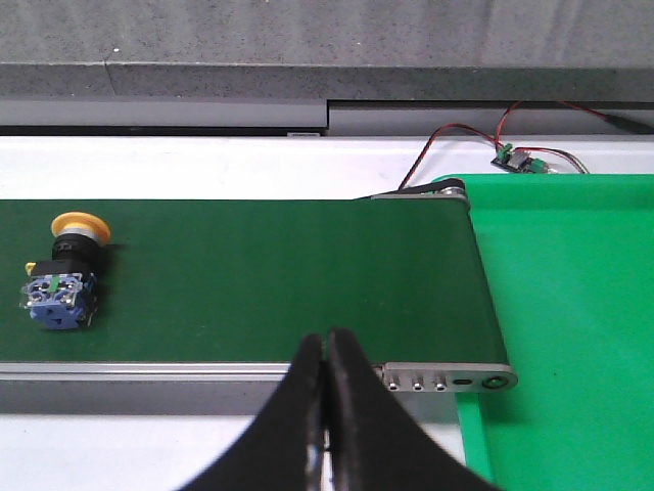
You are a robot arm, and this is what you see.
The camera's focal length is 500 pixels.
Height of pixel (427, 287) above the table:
7 cm
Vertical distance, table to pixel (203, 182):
0 cm
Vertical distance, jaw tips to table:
24 cm
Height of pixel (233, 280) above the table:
7 cm
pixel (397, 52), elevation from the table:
9 cm
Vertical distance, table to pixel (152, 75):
8 cm
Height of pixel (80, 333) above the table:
7 cm
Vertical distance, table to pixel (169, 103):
4 cm
